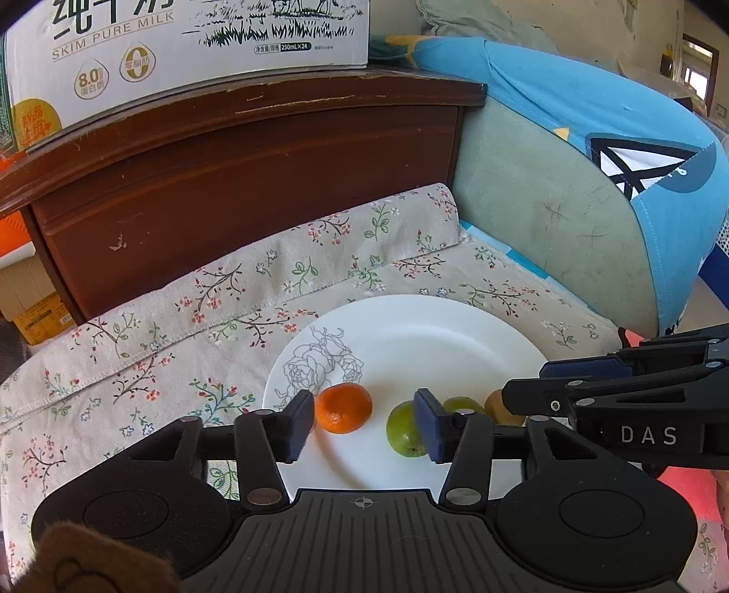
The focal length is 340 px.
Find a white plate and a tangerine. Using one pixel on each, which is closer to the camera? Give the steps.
White plate: at (398, 345), depth ≈ 25.2 cm
Tangerine: at (342, 406), depth ≈ 18.5 cm
Depths: 18.5 < 25.2
Closer to the camera: tangerine
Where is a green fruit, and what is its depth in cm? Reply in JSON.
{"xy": [403, 437], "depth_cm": 17.5}
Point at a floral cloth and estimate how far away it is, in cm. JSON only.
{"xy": [198, 345], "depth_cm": 24.7}
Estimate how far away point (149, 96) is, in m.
0.191
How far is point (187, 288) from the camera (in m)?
0.241
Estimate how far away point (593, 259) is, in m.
0.293
